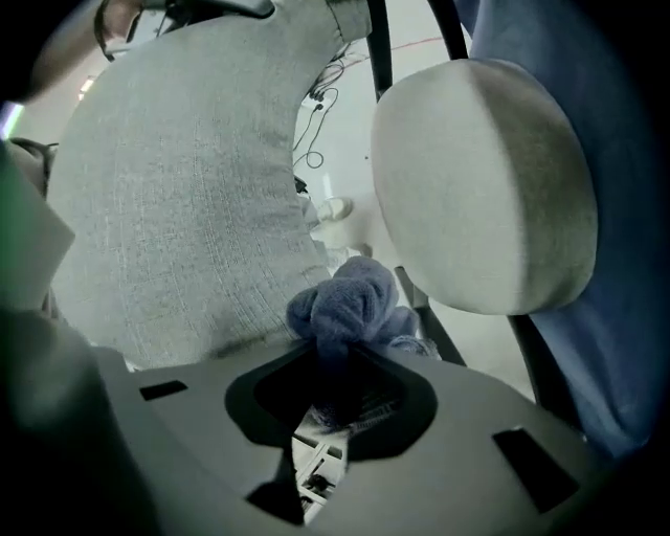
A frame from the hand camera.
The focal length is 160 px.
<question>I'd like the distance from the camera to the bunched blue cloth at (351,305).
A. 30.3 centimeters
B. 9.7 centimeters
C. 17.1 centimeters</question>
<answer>B</answer>
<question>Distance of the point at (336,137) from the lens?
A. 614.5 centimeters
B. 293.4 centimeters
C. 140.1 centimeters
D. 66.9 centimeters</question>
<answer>D</answer>
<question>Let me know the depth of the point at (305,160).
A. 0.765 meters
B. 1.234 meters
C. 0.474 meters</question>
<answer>A</answer>
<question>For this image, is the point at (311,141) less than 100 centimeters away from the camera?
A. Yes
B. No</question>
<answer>A</answer>
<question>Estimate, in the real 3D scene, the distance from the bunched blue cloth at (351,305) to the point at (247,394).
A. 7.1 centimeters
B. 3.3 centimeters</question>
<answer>A</answer>
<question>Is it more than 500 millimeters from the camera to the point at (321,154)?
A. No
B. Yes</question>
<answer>B</answer>
